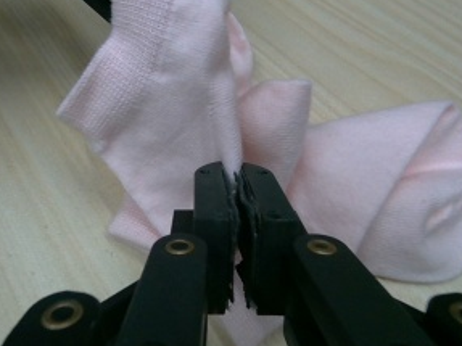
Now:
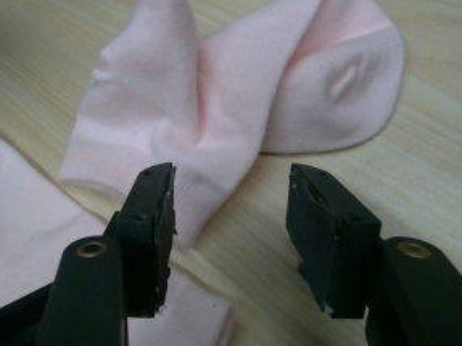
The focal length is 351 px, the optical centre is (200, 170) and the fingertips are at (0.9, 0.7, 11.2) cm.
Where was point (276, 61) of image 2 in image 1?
[381, 183]
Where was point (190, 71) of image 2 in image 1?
[291, 167]
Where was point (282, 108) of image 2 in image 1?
[375, 230]
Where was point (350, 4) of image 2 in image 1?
[449, 134]
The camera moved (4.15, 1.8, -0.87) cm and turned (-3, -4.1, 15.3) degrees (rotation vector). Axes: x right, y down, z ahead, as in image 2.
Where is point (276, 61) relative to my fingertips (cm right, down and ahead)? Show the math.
In image 1: (381, 183)
Lens distortion: small
Corrected for the turn = (381, 183) rotated by (3, 4.1, -15.3) degrees = (409, 111)
Shift in x = 409 - 276 = 133 px
Pixels from centre = 409 - 200 = 209 px
Depth = (focal length × move right - pixels from centre × move ahead) / shift = (351 × 4.15 - 209 × (-0.87)) / 133 = (1456.65 - (-181.83)) / 133 = 1638.48 / 133 = 12.3 cm
Right of the camera = (x - centre x) × depth / focal length = (276 - 200) × 12.3 / 351 = 2.7 cm
Down from the camera = (y - centre y) × depth / focal length = (61 - 170) × 12.3 / 351 = -3.8 cm
From the fingertips = (right, down, depth) - fingertips = (2.7, -3.8, 12.3) - (0.9, 0.7, 11.2) = (1.8, -4.5, 1.1) cm
Would the fingertips close on that exact spot? no
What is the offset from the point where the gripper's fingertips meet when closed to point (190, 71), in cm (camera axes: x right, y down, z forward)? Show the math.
In image 1: (291, 167)
Lens distortion: small
Corrected for the turn = (291, 167) rotated by (3, 4.1, -15.3) degrees = (312, 121)
Shift in x = 312 - 190 = 122 px
Pixels from centre = 312 - 200 = 112 px
Depth = (focal length × move right - pixels from centre × move ahead) / shift = (351 × 4.15 - 112 × (-0.87)) / 122 = (1456.65 - (-97.44)) / 122 = 1554.09 / 122 = 12.7 cm
Right of the camera = (x - centre x) × depth / focal length = (190 - 200) × 12.7 / 351 = -0.4 cm
Down from the camera = (y - centre y) × depth / focal length = (71 - 170) × 12.7 / 351 = -3.6 cm
From the fingertips = (right, down, depth) - fingertips = (-0.4, -3.6, 12.7) - (0.9, 0.7, 11.2) = (-1.3, -4.3, 1.5) cm
Would the fingertips close on that exact spot? no
